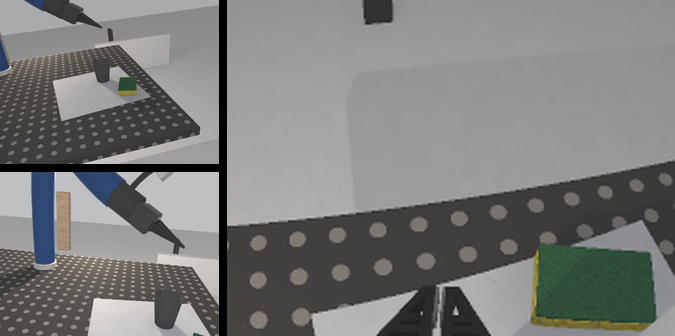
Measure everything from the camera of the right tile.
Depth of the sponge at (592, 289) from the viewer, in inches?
Somewhere near 13.4 in.
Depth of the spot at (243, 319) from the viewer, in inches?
Somewhere near 13.4 in.
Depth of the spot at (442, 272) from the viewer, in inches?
Somewhere near 14.8 in.
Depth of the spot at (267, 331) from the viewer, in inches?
Somewhere near 13.2 in.
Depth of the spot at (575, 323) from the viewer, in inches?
Somewhere near 13.2 in.
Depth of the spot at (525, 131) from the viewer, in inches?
Somewhere near 49.8 in.
